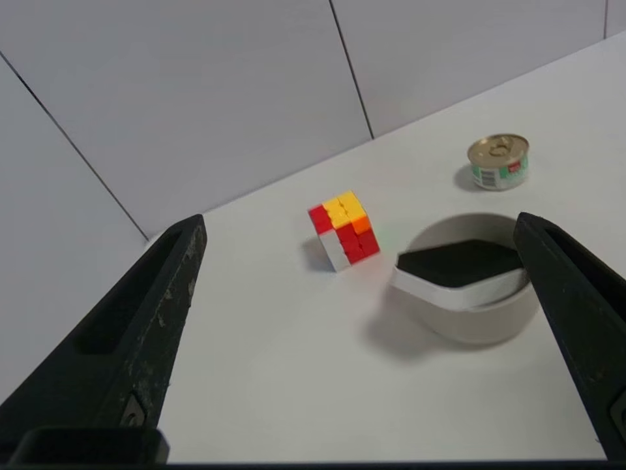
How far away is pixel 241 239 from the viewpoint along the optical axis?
57.6 centimetres

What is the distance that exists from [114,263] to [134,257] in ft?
0.17

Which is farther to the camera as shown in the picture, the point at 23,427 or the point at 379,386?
the point at 379,386

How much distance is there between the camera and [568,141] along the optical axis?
48.0cm

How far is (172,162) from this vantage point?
2.022ft

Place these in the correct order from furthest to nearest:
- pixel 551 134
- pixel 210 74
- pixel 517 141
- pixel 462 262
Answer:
pixel 210 74, pixel 551 134, pixel 517 141, pixel 462 262

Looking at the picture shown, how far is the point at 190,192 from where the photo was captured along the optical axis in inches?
25.55

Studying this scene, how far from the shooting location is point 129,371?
0.242 ft

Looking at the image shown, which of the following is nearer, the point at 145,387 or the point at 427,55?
the point at 145,387

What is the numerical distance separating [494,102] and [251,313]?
457 mm

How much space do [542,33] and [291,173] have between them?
0.43 metres

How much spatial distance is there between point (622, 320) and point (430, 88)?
614 mm

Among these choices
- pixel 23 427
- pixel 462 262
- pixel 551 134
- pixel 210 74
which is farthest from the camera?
pixel 210 74

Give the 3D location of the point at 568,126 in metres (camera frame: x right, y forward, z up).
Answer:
(0.313, 0.502, 0.133)

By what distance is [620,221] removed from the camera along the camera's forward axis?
371mm

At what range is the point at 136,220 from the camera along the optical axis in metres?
0.66

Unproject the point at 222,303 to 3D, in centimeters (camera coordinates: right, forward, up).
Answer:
(-10.5, 49.1, -8.0)

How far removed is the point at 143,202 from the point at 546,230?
62.3 cm

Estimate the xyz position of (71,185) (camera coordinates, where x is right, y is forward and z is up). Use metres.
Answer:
(-0.305, 0.534, 0.062)

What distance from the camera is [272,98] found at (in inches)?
23.38

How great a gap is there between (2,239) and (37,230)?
48mm

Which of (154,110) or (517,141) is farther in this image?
(154,110)

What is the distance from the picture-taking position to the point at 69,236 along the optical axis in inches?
19.51
